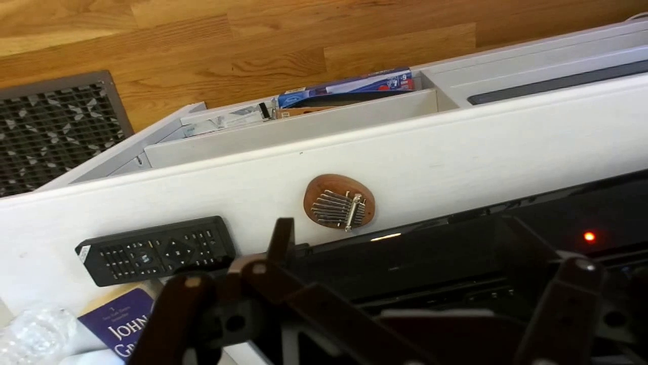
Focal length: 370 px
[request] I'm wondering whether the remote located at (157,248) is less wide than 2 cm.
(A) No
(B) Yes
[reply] (A)
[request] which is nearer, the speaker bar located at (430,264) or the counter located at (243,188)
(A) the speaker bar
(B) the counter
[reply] (A)
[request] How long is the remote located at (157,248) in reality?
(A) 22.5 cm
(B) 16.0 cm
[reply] (B)
